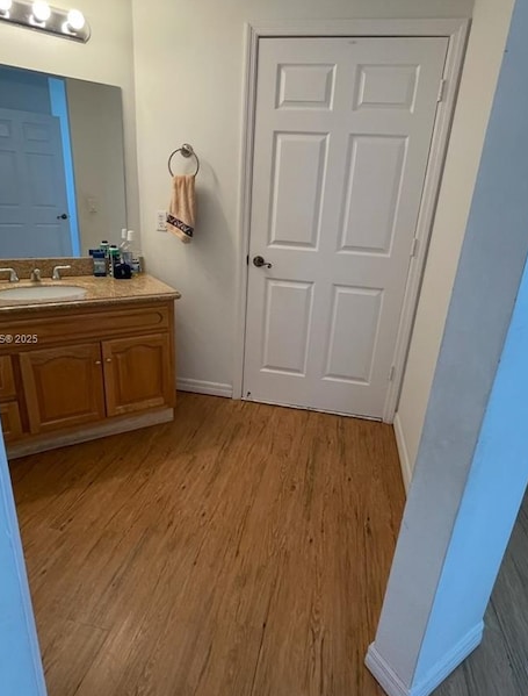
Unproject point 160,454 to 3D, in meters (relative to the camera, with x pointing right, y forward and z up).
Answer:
(-0.55, 2.17, -0.57)

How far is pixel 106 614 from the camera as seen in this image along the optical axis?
1355mm

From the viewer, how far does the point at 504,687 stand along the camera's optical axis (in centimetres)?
123

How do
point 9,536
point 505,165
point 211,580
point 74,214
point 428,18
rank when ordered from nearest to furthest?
point 9,536, point 505,165, point 211,580, point 428,18, point 74,214

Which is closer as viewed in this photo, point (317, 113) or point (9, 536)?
point (9, 536)

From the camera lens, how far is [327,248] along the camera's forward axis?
2.35 m

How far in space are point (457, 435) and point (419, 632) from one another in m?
0.58

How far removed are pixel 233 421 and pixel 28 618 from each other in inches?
73.9

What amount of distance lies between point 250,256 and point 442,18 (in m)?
1.47

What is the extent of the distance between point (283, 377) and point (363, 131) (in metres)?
1.49

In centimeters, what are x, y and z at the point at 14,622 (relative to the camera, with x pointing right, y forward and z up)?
(-38, 62, -41)

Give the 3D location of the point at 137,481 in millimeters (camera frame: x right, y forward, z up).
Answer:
(-608, 1956, -639)

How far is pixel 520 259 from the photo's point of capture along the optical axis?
73 cm

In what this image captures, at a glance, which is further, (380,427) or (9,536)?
(380,427)

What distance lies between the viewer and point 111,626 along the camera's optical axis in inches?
51.9

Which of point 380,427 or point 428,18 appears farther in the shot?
point 380,427

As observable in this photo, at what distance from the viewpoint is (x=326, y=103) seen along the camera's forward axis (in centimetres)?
212

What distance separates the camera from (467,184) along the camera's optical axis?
1592mm

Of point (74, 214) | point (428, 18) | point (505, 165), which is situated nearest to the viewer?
point (505, 165)

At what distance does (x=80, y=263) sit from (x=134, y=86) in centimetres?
106

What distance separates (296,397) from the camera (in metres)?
2.70

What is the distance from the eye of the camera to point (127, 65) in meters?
2.26

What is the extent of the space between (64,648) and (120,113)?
2.53m
